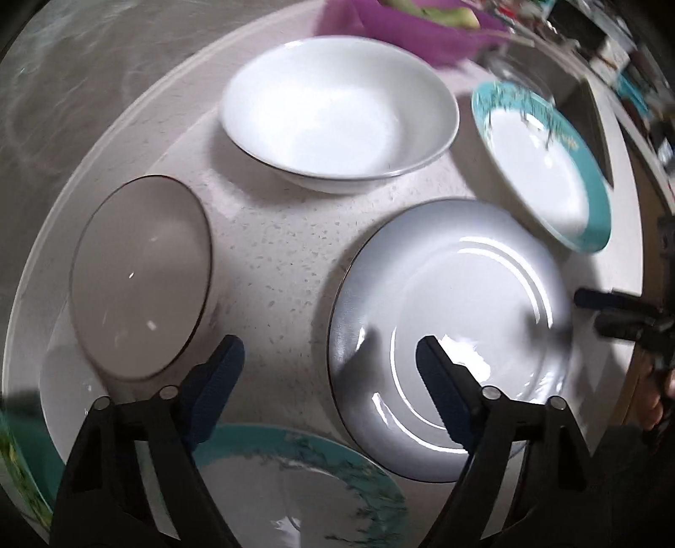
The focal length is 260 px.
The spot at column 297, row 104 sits 19.6 centimeters from the camera.
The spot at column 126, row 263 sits 16.4 centimeters from the camera.
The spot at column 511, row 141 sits 18.7 centimeters from the camera.
